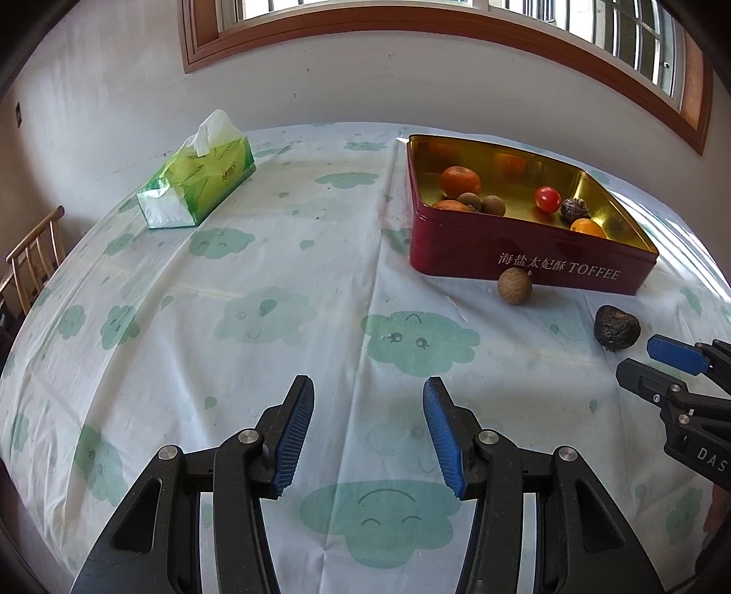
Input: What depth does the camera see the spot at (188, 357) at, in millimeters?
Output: approx. 150 mm
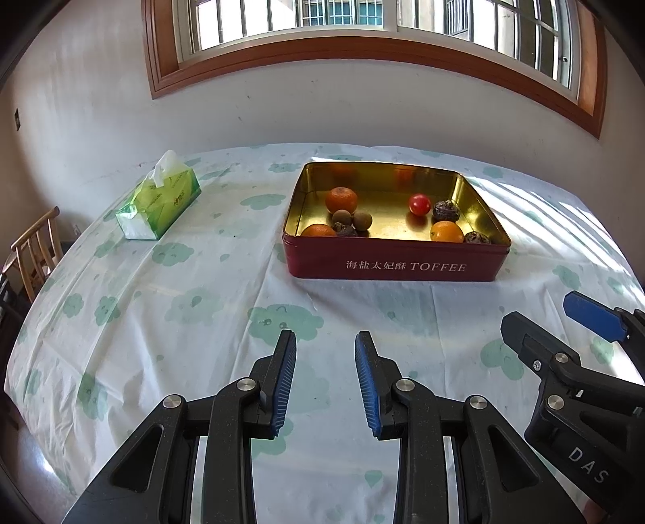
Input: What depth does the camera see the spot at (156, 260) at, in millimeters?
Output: approx. 277 mm
